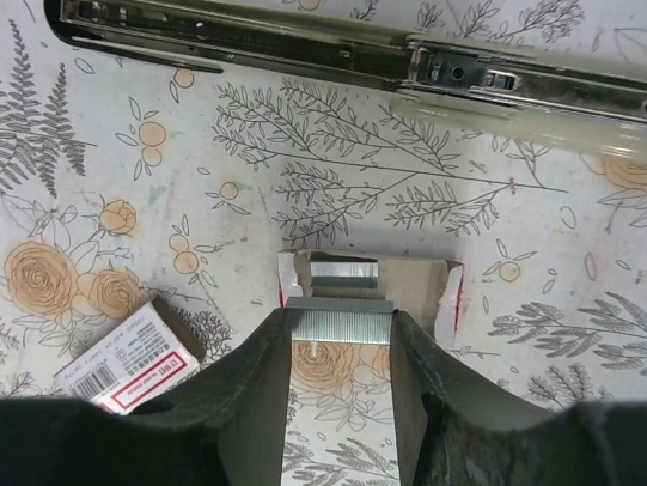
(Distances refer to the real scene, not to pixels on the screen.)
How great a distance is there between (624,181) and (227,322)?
0.190 metres

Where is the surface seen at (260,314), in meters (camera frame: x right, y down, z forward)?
(-0.031, 0.035, 0.228)

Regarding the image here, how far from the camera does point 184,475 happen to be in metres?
0.051

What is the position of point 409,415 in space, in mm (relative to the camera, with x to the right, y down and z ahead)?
(19, 38, 100)

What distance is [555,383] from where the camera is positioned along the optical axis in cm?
21.3

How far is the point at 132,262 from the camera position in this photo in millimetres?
233

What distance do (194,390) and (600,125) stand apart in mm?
161

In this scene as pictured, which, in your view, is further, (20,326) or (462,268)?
(20,326)

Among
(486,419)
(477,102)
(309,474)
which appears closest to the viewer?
(486,419)

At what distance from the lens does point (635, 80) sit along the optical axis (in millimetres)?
157

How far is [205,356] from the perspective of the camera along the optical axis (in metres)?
0.235

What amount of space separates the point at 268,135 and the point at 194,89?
1.51 inches

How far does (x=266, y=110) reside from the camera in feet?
0.681

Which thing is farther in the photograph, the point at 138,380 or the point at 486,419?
the point at 138,380

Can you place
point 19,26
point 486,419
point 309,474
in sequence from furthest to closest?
point 309,474
point 19,26
point 486,419

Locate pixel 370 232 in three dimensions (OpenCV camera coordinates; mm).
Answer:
(21, -4, 212)

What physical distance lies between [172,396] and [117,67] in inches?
7.11

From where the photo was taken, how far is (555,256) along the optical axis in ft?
0.660

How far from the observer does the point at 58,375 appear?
0.762 ft

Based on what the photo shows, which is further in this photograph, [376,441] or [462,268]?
[376,441]

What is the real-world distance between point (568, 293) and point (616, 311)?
2.3 cm

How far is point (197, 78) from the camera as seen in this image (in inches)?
8.24
